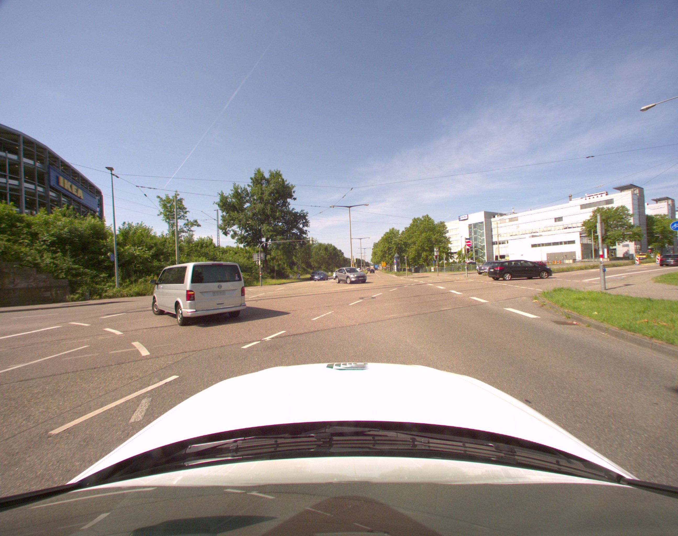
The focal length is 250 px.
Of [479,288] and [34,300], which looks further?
[34,300]

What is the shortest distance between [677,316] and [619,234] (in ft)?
357

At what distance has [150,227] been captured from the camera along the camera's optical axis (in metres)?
31.8

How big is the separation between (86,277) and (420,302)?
2522 centimetres

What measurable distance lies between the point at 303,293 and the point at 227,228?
35731 millimetres

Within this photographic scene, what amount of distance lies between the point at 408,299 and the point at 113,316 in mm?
12589

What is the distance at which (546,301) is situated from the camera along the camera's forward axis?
8.90 meters

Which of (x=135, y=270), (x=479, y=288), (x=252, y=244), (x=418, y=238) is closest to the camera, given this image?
(x=479, y=288)

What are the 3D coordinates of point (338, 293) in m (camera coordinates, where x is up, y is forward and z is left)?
(-1.67, 16.08, 0.34)

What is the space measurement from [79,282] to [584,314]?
28723 millimetres

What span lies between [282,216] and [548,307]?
161ft

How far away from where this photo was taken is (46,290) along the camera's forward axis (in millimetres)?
17783

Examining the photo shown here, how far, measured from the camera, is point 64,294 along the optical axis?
718 inches

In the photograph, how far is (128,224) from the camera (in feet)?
91.9

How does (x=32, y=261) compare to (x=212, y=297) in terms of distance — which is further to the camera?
(x=32, y=261)

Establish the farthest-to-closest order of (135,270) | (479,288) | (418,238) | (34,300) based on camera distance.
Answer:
(418,238)
(135,270)
(34,300)
(479,288)

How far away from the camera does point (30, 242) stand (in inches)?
745

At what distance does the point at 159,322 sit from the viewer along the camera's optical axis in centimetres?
876

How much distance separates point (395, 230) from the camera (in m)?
73.7

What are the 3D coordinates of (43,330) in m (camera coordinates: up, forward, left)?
(-2.06, 8.26, 9.76)

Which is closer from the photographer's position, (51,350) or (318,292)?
(51,350)

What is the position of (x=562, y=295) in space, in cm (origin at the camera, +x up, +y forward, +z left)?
(-105, 931, -803)

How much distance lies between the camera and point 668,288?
35.3 ft
